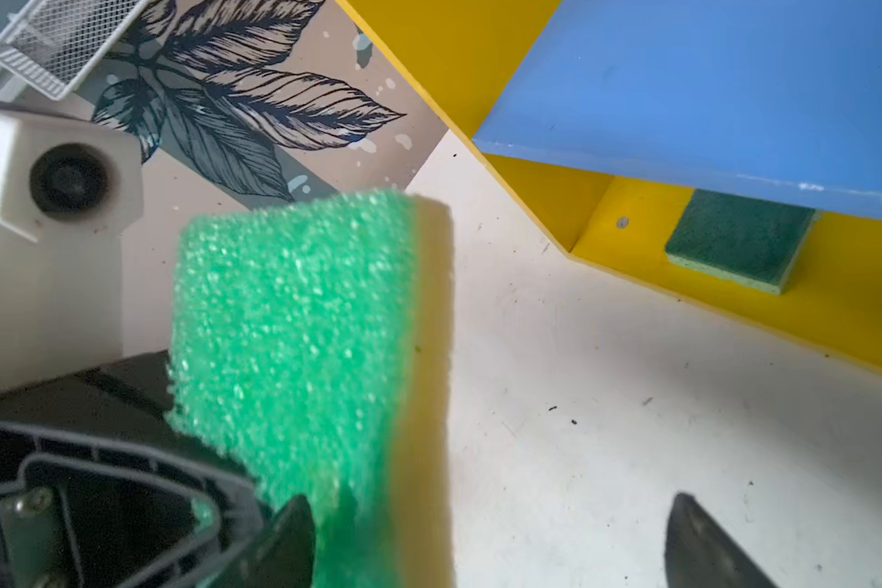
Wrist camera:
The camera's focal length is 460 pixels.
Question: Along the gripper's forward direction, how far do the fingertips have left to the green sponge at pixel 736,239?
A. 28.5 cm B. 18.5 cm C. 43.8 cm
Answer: B.

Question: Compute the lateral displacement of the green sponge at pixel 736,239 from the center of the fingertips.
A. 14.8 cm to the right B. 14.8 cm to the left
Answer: A.

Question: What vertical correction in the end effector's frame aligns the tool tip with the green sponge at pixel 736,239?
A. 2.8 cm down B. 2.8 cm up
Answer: A.

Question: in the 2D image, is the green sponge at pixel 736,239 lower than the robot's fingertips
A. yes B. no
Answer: B.

